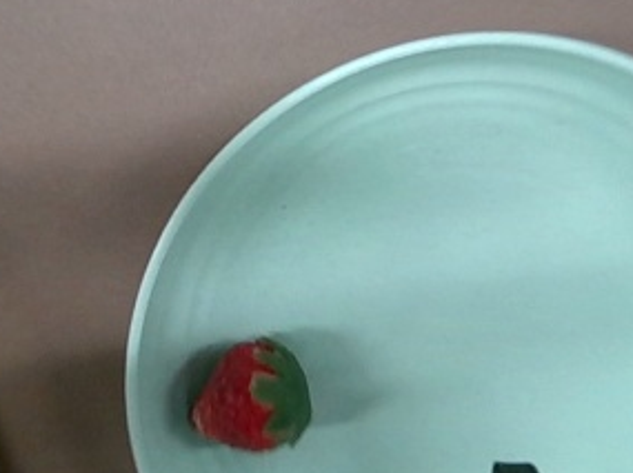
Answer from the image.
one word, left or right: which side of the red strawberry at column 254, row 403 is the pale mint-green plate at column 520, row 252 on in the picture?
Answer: Right.
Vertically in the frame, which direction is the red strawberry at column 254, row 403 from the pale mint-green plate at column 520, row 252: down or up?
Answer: Down.
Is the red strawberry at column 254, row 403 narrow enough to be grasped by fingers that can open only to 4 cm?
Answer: Yes.
